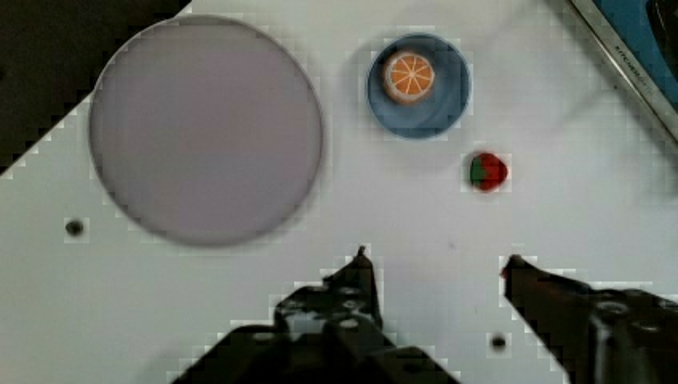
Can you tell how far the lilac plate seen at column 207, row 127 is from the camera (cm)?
51.4 cm.
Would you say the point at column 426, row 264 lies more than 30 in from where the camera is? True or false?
False.
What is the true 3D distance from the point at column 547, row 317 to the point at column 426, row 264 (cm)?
38.8 cm.
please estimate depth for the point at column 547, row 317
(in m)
0.153 m.
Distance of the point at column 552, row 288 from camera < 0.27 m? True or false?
True.
